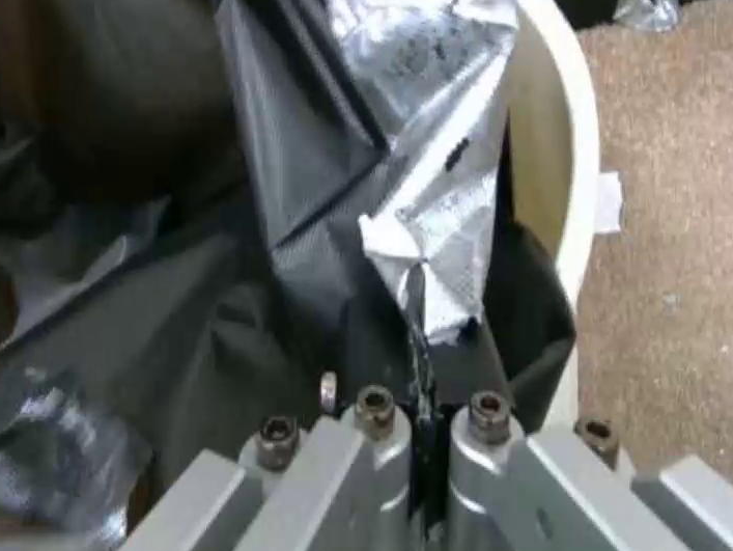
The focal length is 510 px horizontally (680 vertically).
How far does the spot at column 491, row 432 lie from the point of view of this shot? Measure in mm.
92 millimetres
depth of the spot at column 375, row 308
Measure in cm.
12.4 centimetres
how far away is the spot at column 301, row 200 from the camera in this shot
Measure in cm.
13.4 centimetres
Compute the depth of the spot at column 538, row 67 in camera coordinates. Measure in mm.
257 millimetres
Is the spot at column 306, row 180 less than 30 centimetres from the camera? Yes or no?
yes
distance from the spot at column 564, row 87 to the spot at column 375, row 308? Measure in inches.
6.8 inches
